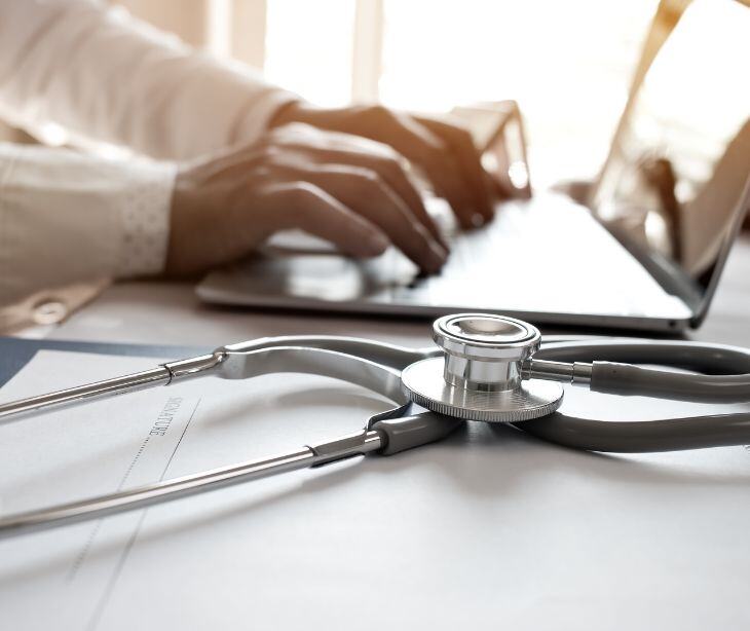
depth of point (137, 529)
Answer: Somewhere near 30.9cm.
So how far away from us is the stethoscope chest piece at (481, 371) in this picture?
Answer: Around 34.9cm.
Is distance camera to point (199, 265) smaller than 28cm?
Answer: Nope.
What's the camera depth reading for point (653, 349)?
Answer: About 38.5cm from the camera.
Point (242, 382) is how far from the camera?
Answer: Somewhere near 37.6cm.
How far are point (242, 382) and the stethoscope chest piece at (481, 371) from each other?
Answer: About 7.7cm apart.
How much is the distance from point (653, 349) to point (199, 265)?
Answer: That's roughly 19.2cm.
